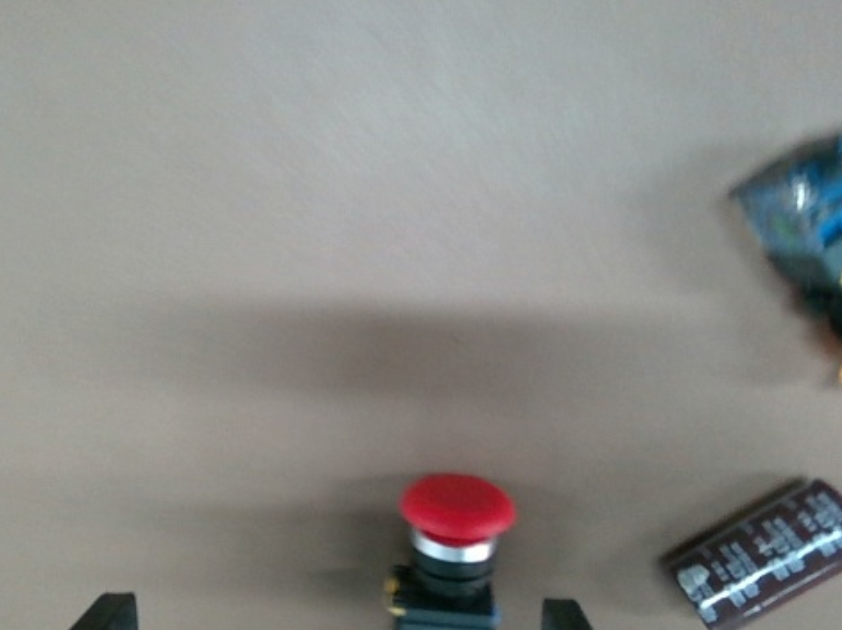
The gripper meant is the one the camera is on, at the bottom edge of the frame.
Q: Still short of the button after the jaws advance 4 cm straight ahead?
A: yes
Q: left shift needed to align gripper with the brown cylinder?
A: no
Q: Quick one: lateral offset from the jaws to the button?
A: right by 3.2 cm
